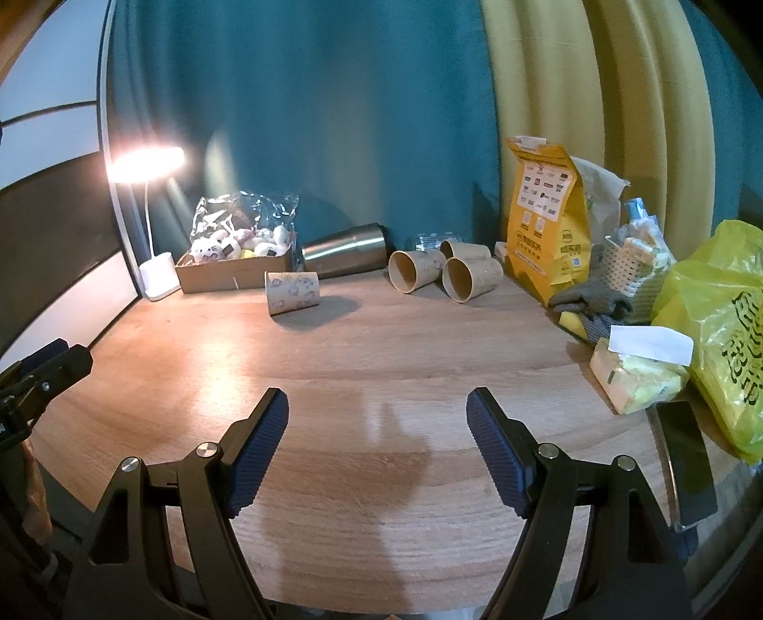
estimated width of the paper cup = 8 cm.
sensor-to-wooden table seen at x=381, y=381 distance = 33 cm.
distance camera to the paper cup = 43 cm.
